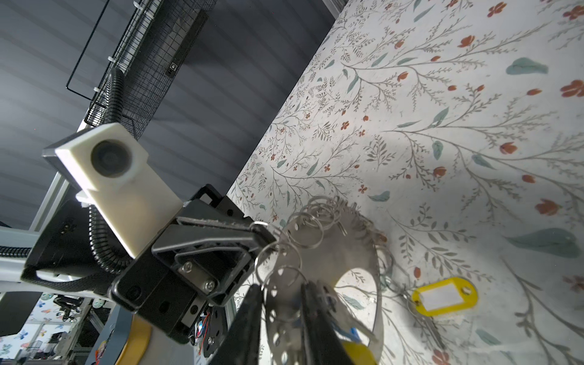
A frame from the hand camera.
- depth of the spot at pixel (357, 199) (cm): 28
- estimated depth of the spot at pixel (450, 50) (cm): 27
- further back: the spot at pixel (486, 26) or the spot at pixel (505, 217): spot at pixel (486, 26)
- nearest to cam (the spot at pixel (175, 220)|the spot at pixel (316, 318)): spot at pixel (316, 318)
